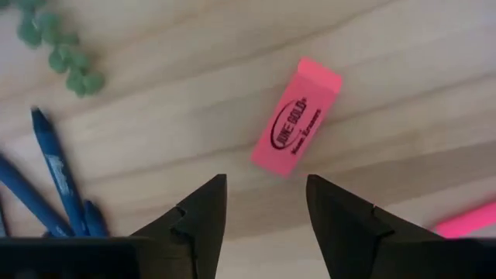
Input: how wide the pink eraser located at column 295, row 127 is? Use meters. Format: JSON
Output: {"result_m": 0.020}
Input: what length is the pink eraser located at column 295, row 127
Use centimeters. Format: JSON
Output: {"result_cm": 5.1}
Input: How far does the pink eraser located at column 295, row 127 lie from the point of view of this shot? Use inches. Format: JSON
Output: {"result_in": 4.4}
